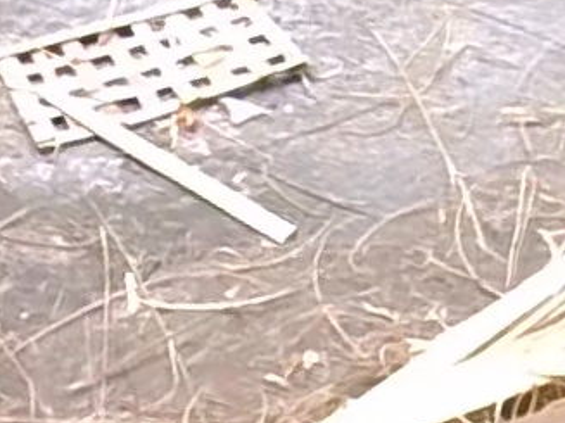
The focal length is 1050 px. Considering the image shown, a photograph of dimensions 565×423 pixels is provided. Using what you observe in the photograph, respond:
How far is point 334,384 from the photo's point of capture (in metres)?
0.93

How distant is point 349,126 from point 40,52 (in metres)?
0.42

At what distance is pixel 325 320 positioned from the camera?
3.258ft

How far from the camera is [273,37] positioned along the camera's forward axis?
1348 millimetres

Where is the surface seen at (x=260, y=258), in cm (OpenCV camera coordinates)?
(-2.3, 4.7, 106.0)

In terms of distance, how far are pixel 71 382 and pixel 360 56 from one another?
59.4 centimetres

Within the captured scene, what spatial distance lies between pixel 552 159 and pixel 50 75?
609mm

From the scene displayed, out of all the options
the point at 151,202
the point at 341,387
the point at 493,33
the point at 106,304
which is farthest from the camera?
the point at 493,33

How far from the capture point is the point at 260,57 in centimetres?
131.7

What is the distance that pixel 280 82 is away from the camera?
1289 mm

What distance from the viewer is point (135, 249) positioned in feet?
3.56

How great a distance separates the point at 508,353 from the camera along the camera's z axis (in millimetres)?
932

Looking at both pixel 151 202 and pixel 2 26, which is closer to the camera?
pixel 151 202

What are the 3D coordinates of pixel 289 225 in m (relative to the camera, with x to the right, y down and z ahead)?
(0.007, 0.015, 1.098)

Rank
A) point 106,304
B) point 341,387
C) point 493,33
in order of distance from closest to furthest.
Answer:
point 341,387 < point 106,304 < point 493,33

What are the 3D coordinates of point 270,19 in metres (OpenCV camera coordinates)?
(-0.016, -0.251, 1.387)

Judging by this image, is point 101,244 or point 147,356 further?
point 101,244

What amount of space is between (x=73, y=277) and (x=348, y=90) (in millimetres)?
418

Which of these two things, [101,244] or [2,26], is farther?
[2,26]

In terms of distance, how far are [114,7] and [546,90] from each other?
0.57m

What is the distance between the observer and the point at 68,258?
3.524ft

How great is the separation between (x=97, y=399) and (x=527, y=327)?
0.39m

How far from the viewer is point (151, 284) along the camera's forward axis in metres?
1.05
